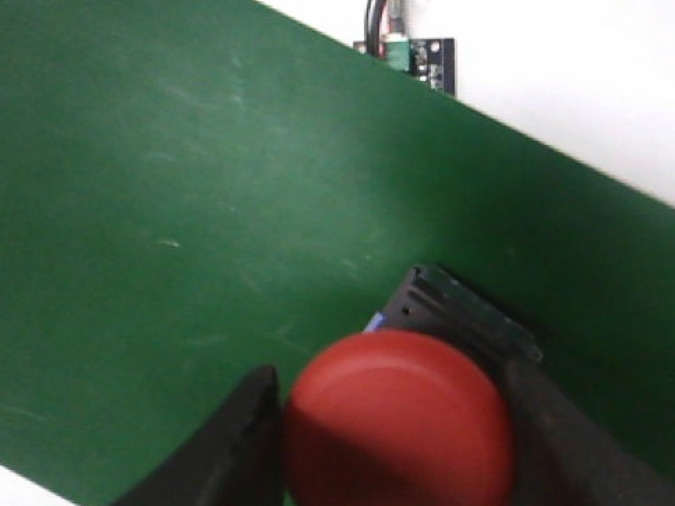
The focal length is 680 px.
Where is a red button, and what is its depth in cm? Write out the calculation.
Position in the image: (398, 430)
Endpoints: (283, 450), (512, 450)
Span in the image = 512 - 283 = 229 px
Actual span ≈ 3.4 cm
Depth = focal length * actual span / span in the image = 680 * 3.4 / 229 = 10.1 cm
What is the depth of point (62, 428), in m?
0.193
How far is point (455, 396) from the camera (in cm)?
9.9
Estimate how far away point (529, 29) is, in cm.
23.3
